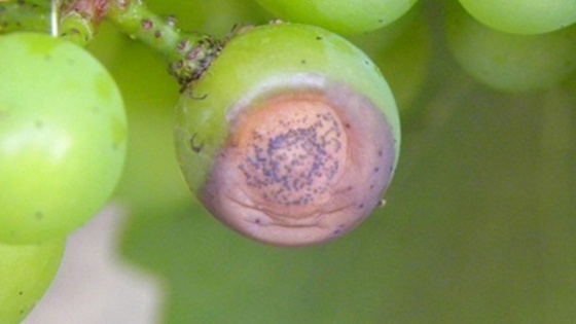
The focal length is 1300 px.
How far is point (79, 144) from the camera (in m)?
0.08
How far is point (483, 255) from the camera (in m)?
0.12
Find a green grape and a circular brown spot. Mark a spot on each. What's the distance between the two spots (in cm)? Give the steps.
Green grape: pixel (288, 135), depth ~ 8.7 cm
Circular brown spot: pixel (290, 153), depth ~ 8.7 cm
Offset in the image plane ~ 0.1 cm
Depth offset = 8.7 - 8.7 = 0.0 cm
Distance = sqrt(offset in the image plane**2 + depth offset**2) = sqrt(0.1**2 + 0.0**2) = 0.1 cm
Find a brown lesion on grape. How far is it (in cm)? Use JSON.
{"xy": [301, 168], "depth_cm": 8.8}
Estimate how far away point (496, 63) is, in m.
0.11
